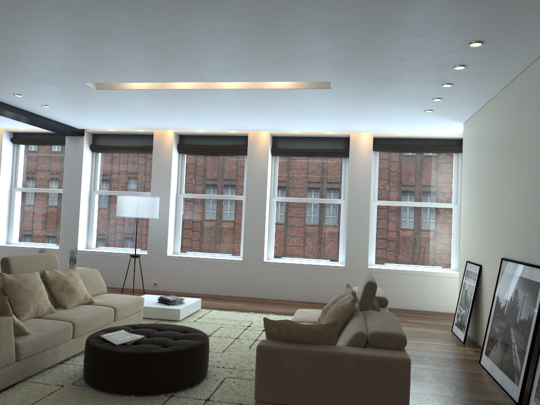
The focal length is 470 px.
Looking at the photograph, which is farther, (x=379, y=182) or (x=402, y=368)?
(x=379, y=182)

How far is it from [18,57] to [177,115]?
2746 mm

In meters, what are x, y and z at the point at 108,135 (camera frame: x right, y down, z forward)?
(-3.23, -1.35, 9.36)

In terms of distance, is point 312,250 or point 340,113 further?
point 312,250

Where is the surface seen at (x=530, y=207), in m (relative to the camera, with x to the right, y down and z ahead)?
(2.38, 0.05, 4.28)

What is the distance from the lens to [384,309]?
465cm

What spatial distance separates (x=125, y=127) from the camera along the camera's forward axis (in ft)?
28.2

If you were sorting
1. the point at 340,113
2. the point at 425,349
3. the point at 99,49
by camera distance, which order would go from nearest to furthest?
the point at 99,49
the point at 425,349
the point at 340,113

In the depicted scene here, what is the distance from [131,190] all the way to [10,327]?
5.90m

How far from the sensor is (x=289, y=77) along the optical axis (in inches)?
202

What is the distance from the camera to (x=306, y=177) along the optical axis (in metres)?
8.74

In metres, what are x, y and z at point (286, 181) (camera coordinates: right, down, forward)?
(0.30, -0.39, 8.80)

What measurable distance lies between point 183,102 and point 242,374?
3.82 m

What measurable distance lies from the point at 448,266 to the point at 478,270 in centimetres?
248

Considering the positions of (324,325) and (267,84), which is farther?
(267,84)

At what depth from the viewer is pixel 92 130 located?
911 cm

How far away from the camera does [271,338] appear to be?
326 cm

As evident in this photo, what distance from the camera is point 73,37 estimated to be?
167 inches

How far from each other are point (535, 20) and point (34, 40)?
427 centimetres

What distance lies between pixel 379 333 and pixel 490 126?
11.8ft

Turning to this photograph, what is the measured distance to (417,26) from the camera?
3682 mm

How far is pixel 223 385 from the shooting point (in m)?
3.92

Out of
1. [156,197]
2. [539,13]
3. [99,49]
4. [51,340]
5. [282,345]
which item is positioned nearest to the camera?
[282,345]
